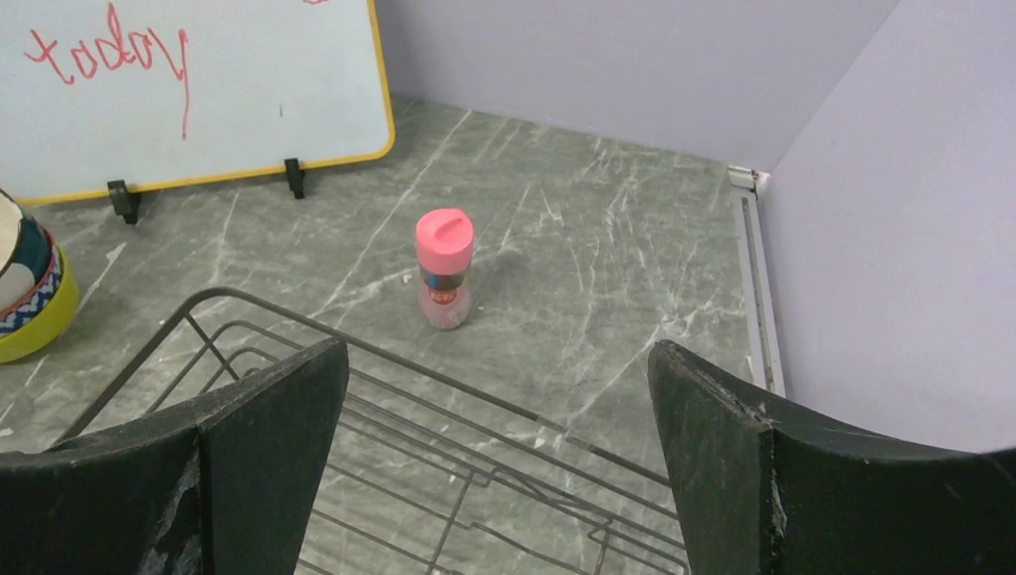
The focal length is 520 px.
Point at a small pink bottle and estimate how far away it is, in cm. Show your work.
Position in the image: (442, 227)
Endpoints: (421, 268), (469, 268)
Size in the image = 469 − 421 = 48 px
Actual size ≈ 3.6 cm
Depth = focal length × actual size / size in the image = 520 × 3.6 / 48 = 39.0 cm
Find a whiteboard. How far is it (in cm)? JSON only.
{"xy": [163, 95], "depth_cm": 46.1}
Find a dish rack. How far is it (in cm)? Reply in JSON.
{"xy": [464, 490], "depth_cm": 37.8}
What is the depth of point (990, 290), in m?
0.327
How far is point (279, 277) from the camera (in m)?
0.478
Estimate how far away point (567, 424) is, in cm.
44.0
